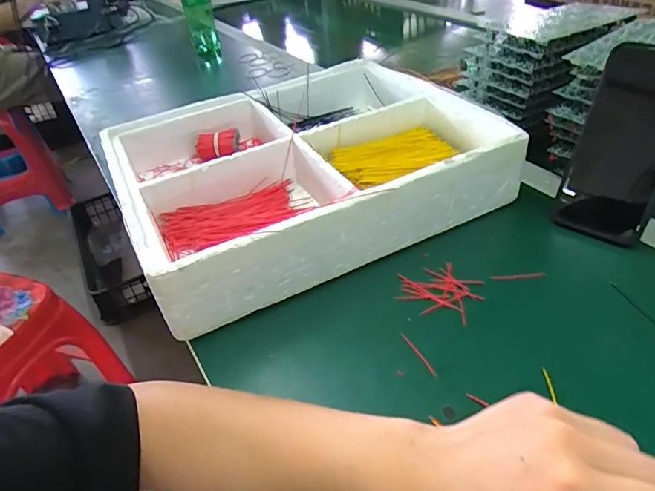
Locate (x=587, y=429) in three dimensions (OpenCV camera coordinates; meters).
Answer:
(0.121, 0.086, 0.223)

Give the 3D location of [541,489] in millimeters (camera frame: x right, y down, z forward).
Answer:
(91, 105, 205)

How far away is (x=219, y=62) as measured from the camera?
3.703ft

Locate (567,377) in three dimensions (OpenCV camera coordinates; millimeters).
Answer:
(171, 94, 341)

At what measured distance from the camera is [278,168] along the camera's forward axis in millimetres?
525

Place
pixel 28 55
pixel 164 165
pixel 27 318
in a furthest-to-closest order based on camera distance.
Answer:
pixel 28 55, pixel 27 318, pixel 164 165

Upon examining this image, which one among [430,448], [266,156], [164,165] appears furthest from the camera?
[164,165]

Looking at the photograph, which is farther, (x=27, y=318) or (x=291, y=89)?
(x=27, y=318)

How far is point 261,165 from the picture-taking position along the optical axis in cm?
52.0

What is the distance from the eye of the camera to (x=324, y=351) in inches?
15.11

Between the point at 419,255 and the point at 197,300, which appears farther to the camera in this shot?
the point at 419,255

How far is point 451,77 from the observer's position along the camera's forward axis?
79.2 cm

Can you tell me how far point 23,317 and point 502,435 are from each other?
95.1 cm

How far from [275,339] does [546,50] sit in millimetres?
427

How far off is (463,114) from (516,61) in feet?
0.326

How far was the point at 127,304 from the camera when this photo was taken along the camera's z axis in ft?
5.146

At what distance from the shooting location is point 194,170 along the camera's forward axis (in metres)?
0.500

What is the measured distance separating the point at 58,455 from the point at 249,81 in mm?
841

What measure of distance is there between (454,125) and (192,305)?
1.146 ft

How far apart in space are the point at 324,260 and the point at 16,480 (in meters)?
0.265

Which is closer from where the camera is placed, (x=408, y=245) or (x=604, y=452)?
(x=604, y=452)

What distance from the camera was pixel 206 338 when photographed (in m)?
0.412

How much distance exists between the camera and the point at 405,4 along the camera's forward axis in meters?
1.381
